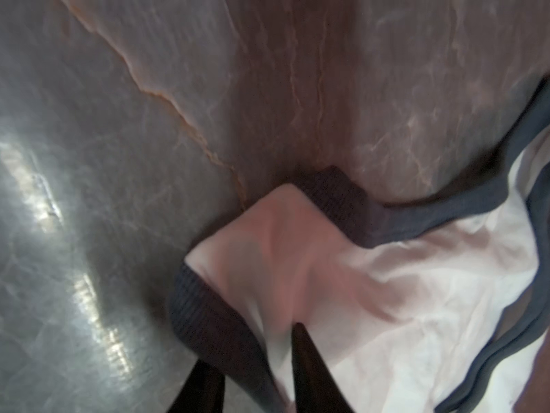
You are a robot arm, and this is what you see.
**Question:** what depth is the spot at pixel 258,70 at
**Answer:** 2.9 inches

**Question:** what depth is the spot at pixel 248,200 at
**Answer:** 3.4 inches

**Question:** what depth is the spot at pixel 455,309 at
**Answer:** 6.5 inches

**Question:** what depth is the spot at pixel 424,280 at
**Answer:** 5.4 inches

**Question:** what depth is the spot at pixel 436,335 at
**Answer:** 6.5 inches

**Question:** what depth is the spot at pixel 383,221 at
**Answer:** 4.4 inches

